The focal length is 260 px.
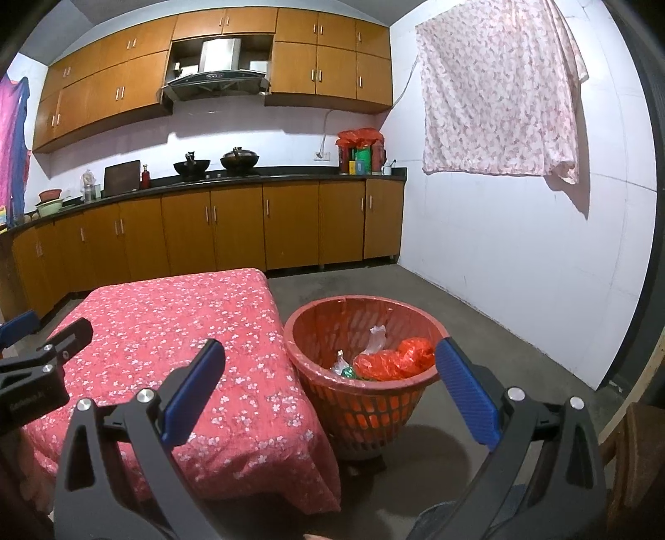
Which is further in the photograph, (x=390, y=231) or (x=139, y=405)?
(x=390, y=231)

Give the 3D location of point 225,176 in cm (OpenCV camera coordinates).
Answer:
(-82.2, -73.9, 178.3)

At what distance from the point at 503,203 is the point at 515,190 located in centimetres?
11.5

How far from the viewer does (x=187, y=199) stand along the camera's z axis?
151.4cm

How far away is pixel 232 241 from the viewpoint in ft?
5.655

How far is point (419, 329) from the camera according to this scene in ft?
1.535

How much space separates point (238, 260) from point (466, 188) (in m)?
1.642

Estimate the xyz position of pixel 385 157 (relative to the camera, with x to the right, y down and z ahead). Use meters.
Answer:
(0.514, -1.065, 2.202)

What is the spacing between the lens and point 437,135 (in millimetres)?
1520

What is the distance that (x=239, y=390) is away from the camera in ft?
0.895

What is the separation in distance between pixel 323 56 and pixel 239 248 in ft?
5.751

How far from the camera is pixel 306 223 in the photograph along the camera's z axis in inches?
73.53

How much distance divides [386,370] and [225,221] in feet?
5.265

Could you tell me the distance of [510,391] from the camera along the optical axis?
6.4cm

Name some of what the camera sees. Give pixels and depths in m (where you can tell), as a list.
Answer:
- clear wrapper (376, 339)
- basket (361, 353)
- green scrap (350, 372)
- orange bag (395, 359): 0.387 m

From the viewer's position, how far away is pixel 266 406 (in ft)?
0.835

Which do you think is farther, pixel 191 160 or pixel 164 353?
pixel 191 160
